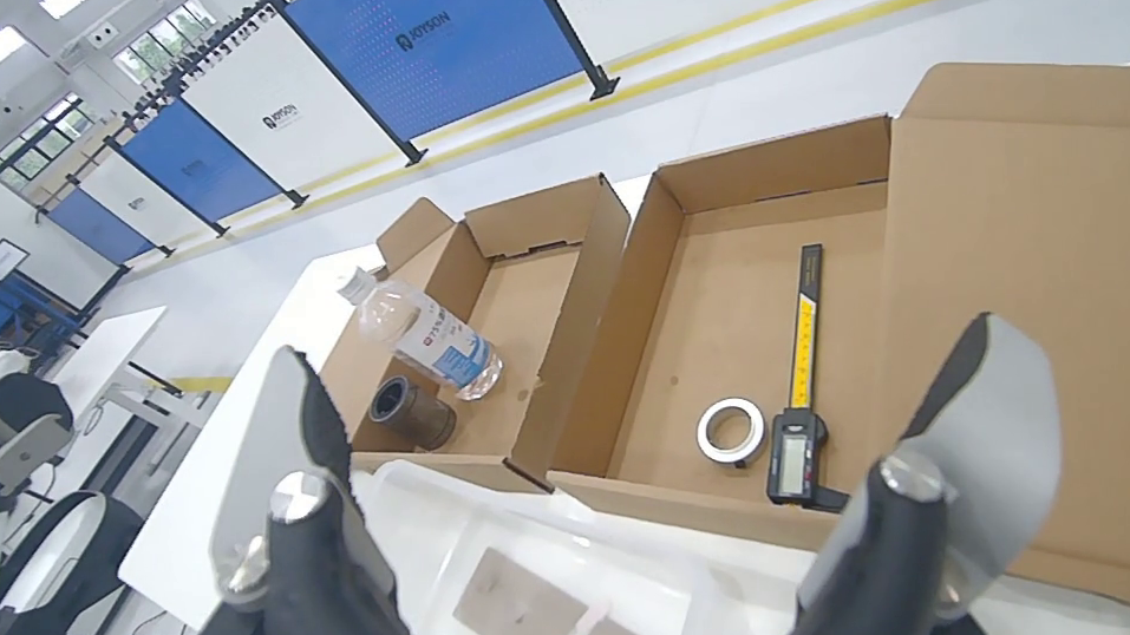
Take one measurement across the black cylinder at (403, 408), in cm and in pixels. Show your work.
True span ≈ 8.5 cm
Endpoints: (377, 391), (448, 438)
Apparent span = √((448 − 377)² + (438 − 391)²) = 85 px
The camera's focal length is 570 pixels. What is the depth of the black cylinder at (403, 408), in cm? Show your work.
Distance = focal length × true span / apparent span = 570 × 8.5 / 85 = 57.0 cm
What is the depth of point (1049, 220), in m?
0.34
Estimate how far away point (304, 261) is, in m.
3.61
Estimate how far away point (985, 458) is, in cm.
8.0
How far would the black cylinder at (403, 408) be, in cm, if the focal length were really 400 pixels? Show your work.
Distance = focal length × true span / apparent span = 400 × 8.5 / 85 = 40.0 cm
